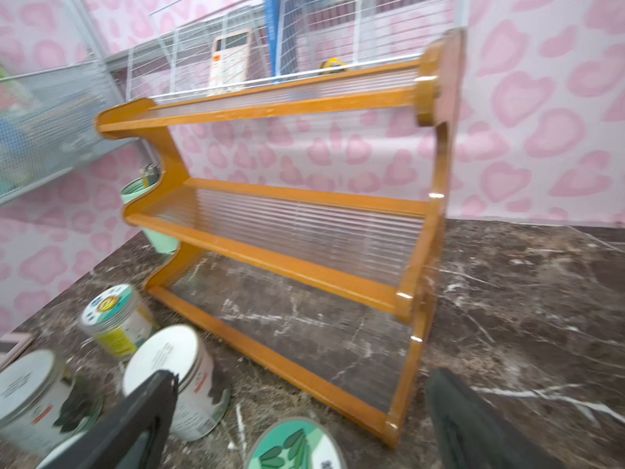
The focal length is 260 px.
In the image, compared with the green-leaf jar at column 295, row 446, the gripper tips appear higher.
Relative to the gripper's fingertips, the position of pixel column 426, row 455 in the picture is lower.
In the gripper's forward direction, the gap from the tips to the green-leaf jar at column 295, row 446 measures 5.7 cm.
